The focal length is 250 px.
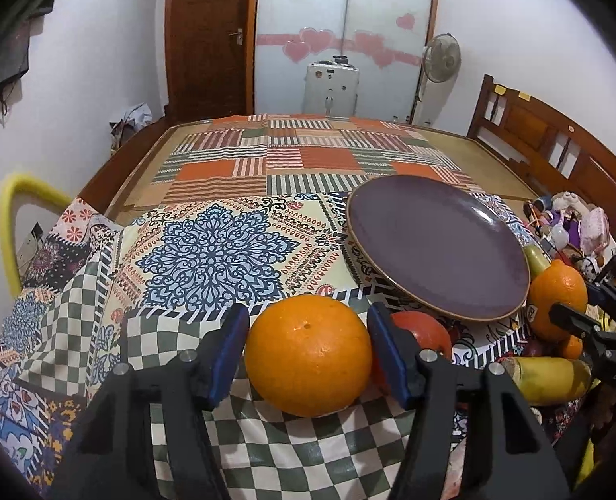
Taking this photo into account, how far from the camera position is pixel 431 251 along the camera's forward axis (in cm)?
19.7

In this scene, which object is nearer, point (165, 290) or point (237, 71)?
point (165, 290)

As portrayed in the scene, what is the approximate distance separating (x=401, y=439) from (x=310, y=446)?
50 mm

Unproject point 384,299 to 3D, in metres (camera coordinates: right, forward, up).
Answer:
(0.056, 0.171, -0.036)

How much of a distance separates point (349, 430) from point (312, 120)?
46.29 inches

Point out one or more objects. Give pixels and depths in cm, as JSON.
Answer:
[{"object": "checked cloth", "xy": [292, 454], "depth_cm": 9.1}, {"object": "purple plate", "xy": [436, 248], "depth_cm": 20.1}, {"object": "red tomato", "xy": [426, 333], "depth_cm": 10.3}]

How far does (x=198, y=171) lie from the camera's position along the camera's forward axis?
25.84 inches

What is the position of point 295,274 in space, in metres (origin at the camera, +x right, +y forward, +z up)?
(-0.010, 0.186, -0.019)

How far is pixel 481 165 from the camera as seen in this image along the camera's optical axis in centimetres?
94.6

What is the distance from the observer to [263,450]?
0.295 ft

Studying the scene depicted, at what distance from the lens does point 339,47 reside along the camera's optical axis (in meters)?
1.44

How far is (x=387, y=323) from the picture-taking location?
0.09 metres

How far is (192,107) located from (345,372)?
2.80 m

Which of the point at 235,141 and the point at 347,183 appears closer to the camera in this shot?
the point at 347,183

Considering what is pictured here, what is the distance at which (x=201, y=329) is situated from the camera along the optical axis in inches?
5.75

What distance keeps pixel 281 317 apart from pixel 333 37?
212.0 cm

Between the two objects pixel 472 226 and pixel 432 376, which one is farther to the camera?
pixel 472 226

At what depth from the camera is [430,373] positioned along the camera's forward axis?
2.51 inches
